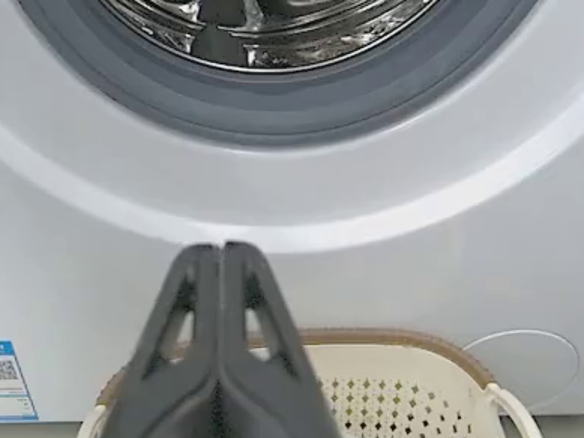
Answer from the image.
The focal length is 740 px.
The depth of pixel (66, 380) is 620 mm.
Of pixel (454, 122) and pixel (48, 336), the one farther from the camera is pixel (48, 336).
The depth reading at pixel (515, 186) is 507 mm.
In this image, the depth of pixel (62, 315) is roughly 573 mm.
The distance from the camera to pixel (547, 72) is 477 mm.
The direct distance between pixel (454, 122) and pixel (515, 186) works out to 62 mm.
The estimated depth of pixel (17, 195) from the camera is 498 mm.
